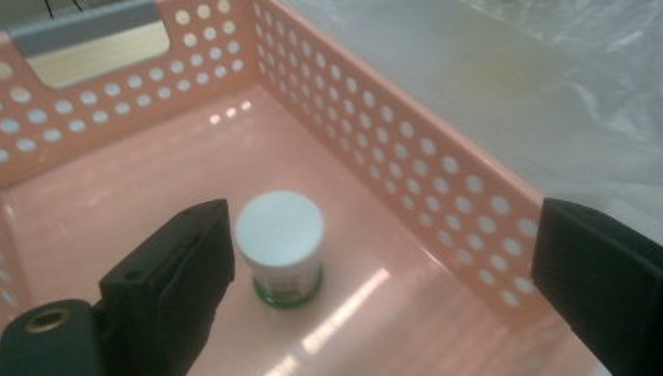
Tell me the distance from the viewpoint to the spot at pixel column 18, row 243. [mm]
226 millimeters.
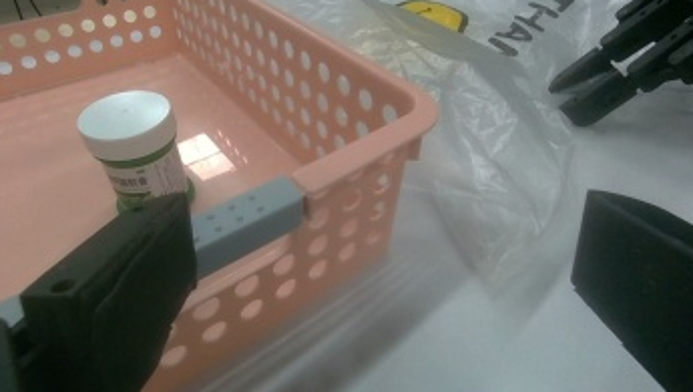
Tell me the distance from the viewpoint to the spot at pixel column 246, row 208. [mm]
116 millimeters.
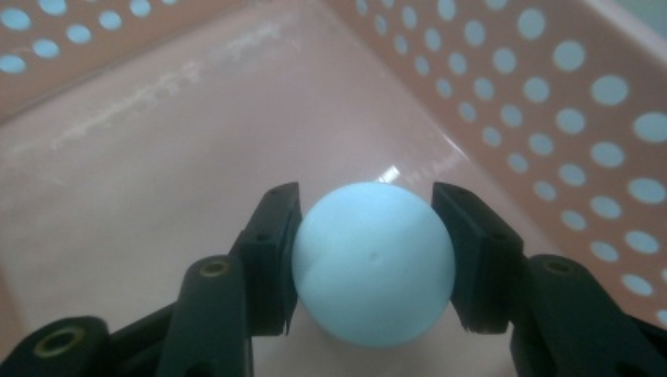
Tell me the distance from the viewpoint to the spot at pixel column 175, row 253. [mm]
145 millimeters.
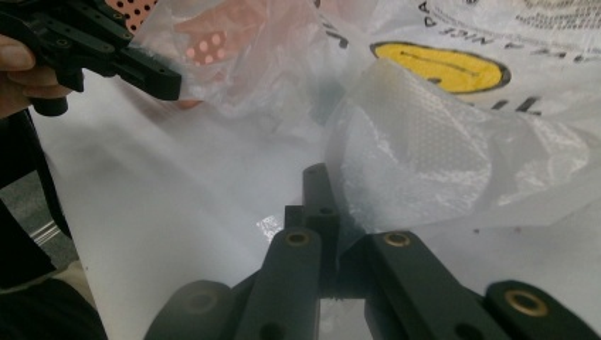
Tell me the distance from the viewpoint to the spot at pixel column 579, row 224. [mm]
171 millimeters.
